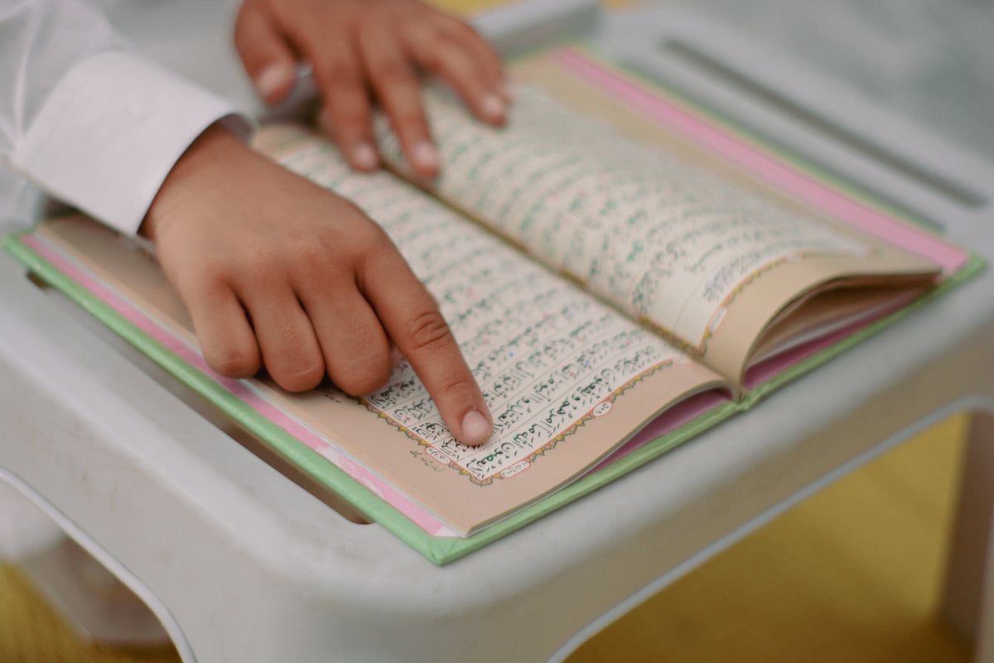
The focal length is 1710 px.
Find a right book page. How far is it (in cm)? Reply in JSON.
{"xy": [664, 222], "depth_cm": 55.8}
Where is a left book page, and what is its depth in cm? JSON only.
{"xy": [499, 331], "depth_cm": 53.0}
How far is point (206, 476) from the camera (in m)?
0.471
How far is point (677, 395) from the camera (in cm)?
50.1
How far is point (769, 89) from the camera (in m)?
0.691
